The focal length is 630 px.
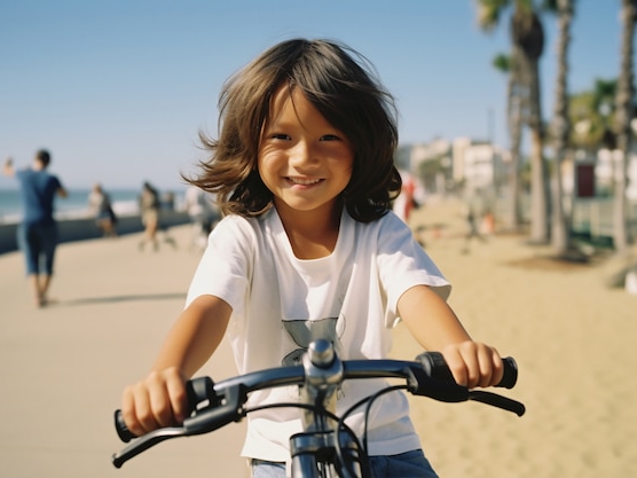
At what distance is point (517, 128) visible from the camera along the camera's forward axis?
83.4 feet

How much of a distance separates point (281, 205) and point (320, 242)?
0.18 m

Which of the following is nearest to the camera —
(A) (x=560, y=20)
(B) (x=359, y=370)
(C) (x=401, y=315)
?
(B) (x=359, y=370)

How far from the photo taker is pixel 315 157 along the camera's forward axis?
177 cm

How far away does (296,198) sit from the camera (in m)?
1.81

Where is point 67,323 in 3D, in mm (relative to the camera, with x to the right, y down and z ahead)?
(-2964, 999, 7513)

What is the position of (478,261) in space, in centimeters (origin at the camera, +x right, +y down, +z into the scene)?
(366, 52, 1447)

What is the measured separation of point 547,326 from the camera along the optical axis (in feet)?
25.7

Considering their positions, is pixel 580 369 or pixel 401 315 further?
pixel 580 369

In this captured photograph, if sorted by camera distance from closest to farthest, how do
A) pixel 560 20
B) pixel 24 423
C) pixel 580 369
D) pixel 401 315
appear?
1. pixel 401 315
2. pixel 24 423
3. pixel 580 369
4. pixel 560 20

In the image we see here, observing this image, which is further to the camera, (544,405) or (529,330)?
(529,330)

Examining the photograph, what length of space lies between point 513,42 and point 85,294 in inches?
614

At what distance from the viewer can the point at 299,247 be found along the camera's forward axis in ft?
6.65

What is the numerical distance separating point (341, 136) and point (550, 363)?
17.0 ft

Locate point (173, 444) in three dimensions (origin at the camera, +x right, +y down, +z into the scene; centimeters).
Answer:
(-96, 136, 423)

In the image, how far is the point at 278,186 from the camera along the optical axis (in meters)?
1.84

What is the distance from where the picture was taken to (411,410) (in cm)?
511

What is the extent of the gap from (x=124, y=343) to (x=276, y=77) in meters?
5.29

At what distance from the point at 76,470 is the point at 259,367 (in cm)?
241

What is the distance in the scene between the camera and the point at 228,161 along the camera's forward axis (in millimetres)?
2108

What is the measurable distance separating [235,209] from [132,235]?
2277 centimetres

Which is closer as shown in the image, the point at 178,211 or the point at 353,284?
the point at 353,284

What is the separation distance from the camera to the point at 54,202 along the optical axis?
28.6 feet
